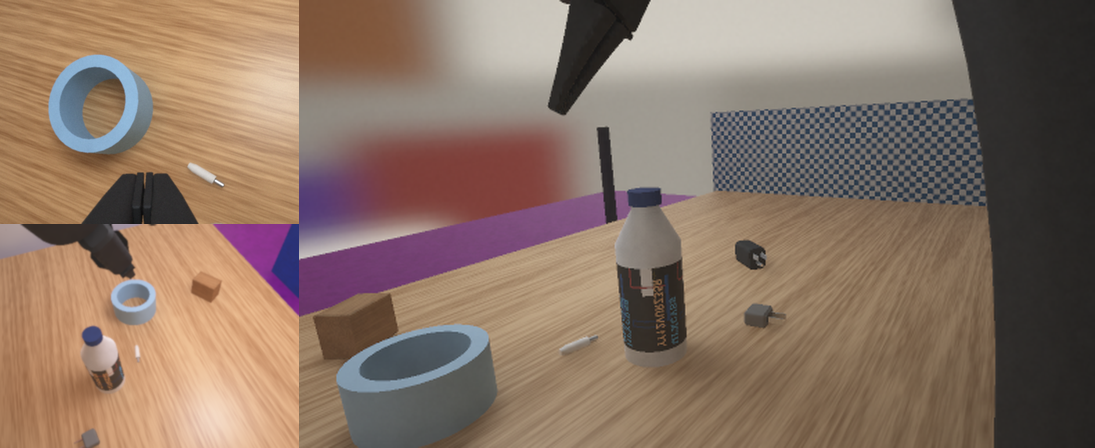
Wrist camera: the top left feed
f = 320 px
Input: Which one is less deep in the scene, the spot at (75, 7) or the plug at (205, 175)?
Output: plug at (205, 175)
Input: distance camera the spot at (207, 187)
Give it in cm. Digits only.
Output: 33.0
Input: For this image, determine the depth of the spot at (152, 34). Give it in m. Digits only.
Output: 0.377
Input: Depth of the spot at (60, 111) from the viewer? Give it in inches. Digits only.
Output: 13.6
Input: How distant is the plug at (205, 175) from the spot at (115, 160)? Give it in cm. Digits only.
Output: 10.5
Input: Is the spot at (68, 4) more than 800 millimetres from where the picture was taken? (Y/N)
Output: N
